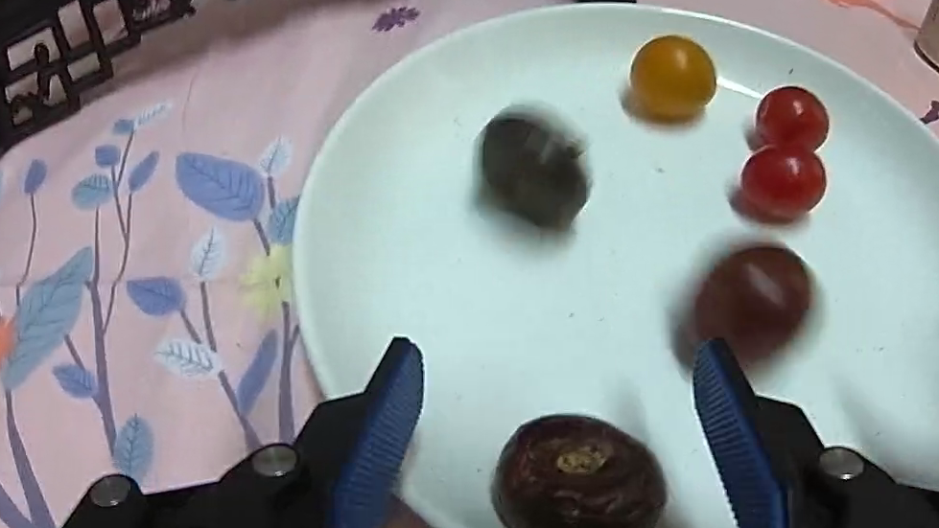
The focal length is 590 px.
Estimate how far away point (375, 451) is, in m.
0.088
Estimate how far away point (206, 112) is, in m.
0.240
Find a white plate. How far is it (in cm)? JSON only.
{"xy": [460, 318], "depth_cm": 18.0}
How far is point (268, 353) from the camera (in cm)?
16.5
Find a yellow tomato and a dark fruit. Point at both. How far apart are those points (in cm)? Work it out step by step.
Yellow tomato: at (673, 79), depth ≈ 23.8 cm
Dark fruit: at (580, 486), depth ≈ 11.8 cm
Difference across the image ≈ 12.0 cm
Depth difference = 23.8 − 11.8 = 12.0 cm
Total distance = √(difference across the image² + depth difference²) = √(12.0² + 12.0²) = 17.0 cm
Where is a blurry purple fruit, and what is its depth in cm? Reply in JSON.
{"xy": [753, 299], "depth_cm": 15.2}
